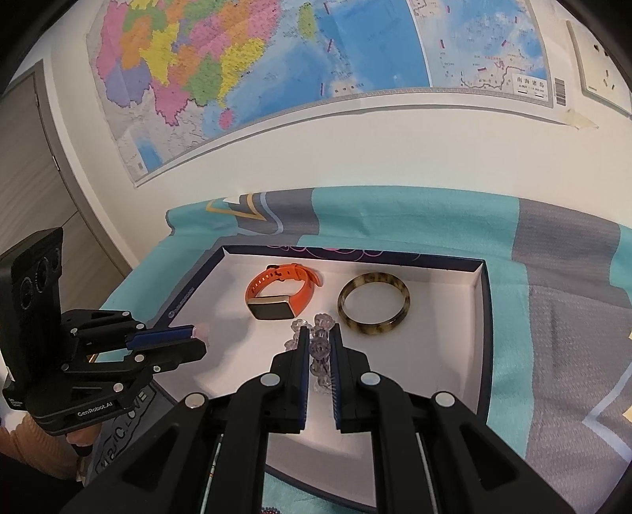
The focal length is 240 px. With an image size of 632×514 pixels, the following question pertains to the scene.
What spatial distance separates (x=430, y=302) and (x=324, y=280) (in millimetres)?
103

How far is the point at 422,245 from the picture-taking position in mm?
258

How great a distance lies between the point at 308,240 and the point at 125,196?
0.815m

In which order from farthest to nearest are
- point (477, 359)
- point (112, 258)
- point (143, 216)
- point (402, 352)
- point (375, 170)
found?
point (112, 258)
point (143, 216)
point (375, 170)
point (402, 352)
point (477, 359)

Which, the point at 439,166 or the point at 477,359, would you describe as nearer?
the point at 477,359

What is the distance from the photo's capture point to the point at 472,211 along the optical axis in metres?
0.213

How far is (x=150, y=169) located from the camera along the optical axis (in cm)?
45.8

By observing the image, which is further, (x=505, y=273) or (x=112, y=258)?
(x=112, y=258)

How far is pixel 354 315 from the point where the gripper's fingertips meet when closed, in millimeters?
76

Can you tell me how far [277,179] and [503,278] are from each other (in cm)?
31.1

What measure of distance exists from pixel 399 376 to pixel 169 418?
0.144 meters

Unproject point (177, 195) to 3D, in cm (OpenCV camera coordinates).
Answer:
(-32.8, -18.4, 47.9)

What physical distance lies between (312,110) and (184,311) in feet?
0.907

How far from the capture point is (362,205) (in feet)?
0.911

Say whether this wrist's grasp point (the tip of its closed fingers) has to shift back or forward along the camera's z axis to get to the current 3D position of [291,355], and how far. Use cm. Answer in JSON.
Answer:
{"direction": "back", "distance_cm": 3.4}

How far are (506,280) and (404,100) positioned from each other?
0.197m

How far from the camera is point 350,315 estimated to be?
0.200 metres

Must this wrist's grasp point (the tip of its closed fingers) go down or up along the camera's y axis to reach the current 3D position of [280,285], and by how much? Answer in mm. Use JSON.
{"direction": "up", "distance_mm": 24}

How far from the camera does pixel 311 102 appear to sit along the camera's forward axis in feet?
0.751

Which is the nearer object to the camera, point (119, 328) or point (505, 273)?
point (119, 328)

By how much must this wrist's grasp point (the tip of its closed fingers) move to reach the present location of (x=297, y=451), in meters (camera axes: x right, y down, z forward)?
(-0.014, 0.082, 0.001)

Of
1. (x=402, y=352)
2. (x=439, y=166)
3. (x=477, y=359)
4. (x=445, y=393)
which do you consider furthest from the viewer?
(x=439, y=166)

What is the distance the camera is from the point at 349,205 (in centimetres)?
28.5

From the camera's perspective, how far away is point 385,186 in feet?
0.866

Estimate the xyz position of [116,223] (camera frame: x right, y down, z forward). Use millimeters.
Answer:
(-1054, -261, 929)

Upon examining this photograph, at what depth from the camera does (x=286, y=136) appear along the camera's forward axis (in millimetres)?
276

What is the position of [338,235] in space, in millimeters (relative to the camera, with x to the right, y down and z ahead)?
(28, -50, 315)
